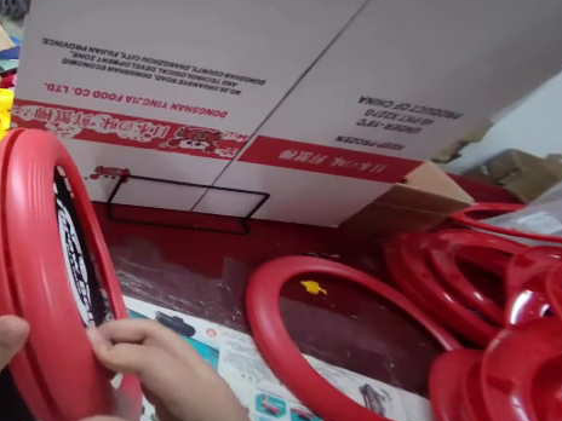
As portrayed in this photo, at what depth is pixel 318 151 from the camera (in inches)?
23.75

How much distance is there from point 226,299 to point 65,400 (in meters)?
0.366

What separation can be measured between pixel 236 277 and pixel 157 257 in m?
0.113

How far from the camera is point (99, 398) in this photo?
0.619ft

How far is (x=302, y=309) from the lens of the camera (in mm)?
599

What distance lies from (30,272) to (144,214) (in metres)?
0.439

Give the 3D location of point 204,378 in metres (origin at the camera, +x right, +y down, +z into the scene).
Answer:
(-0.036, 0.105, 0.199)

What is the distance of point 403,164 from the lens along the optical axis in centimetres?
69.5

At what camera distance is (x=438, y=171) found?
0.909 meters

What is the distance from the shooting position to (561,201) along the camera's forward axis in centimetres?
106.4

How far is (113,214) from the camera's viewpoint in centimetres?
55.5

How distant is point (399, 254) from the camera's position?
742mm

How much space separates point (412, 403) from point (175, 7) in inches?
23.71

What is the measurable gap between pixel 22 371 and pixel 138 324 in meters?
0.068

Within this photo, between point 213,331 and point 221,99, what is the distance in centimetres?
35.3

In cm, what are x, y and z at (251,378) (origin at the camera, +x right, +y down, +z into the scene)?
(-3.5, 23.0, 46.0)

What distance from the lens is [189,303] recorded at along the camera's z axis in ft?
1.624

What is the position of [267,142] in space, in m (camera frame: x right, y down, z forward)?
(-0.016, -0.118, 0.550)

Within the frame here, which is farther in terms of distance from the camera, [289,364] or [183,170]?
[183,170]
